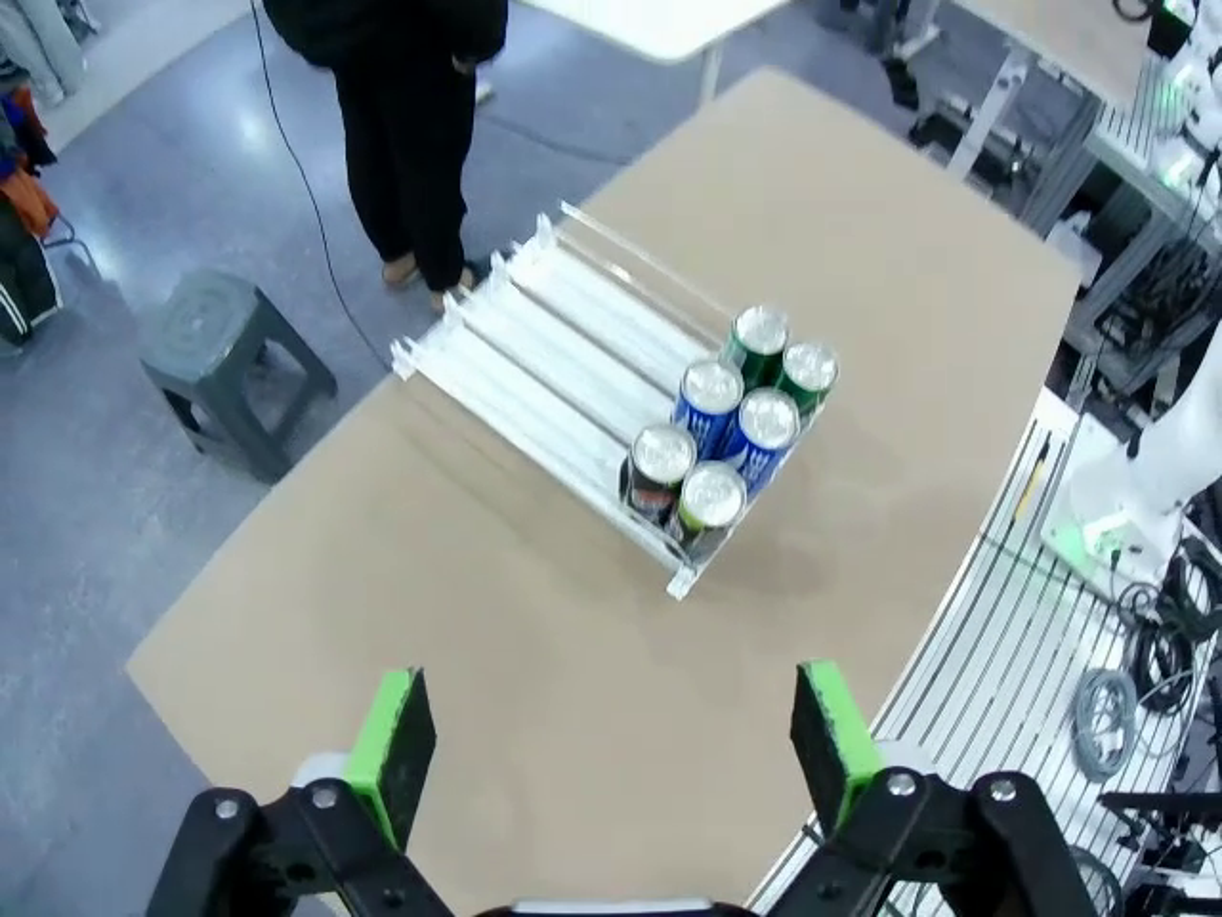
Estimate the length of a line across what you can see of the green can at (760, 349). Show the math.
Actual size ≈ 4.9 cm
Endpoints: (728, 342), (782, 354)
Size in the image = √((782 - 728)² + (354 - 342)²) = 55 px
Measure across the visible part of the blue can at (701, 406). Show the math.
Actual size ≈ 4.6 cm
Endpoints: (678, 396), (730, 419)
Size in the image = √((730 - 678)² + (419 - 396)²) = 57 px
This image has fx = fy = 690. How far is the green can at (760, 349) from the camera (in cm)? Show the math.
Distance = focal length × actual size / size in the image = 690 × 4.9 / 55 = 61.5 cm
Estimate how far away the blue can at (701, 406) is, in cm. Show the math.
Distance = focal length × actual size / size in the image = 690 × 4.6 / 57 = 55.7 cm
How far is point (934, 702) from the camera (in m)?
0.72
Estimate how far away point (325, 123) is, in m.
2.08
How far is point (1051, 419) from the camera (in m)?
0.90
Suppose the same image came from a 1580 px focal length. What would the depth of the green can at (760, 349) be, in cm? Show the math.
Distance = focal length × actual size / size in the image = 1580 × 4.9 / 55 = 140.8 cm
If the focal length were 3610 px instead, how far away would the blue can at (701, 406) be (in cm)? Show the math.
Distance = focal length × actual size / size in the image = 3610 × 4.6 / 57 = 291.3 cm
